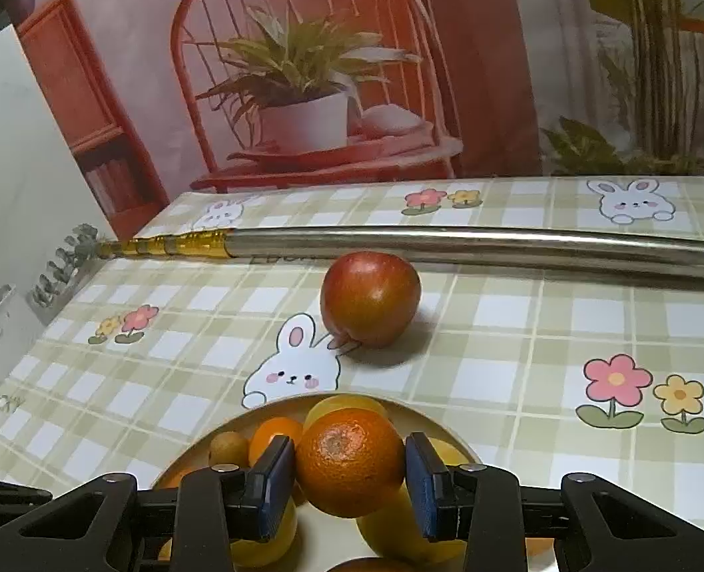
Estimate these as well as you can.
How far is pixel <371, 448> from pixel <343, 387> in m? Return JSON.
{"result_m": 0.192}

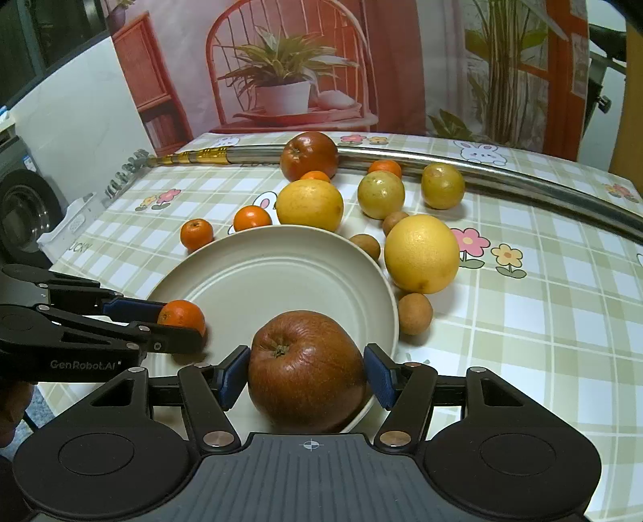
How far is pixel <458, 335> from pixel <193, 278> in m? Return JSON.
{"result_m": 0.219}

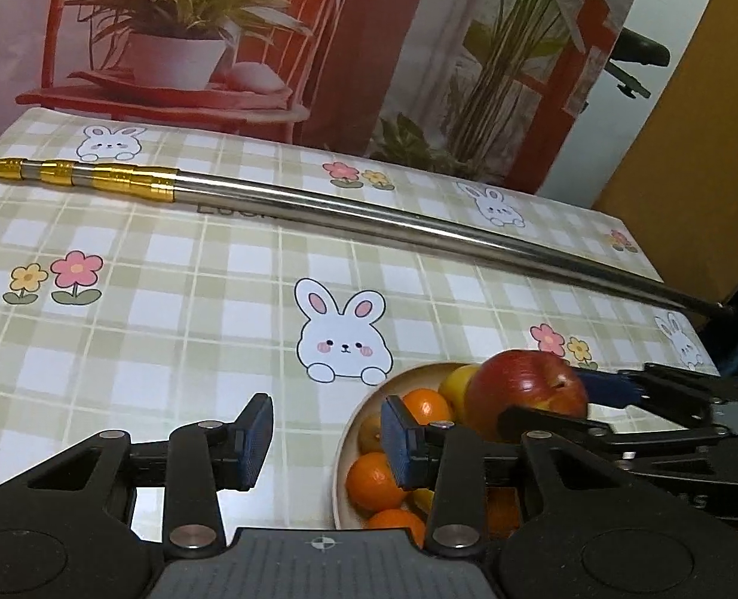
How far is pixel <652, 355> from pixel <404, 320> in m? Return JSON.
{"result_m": 0.327}

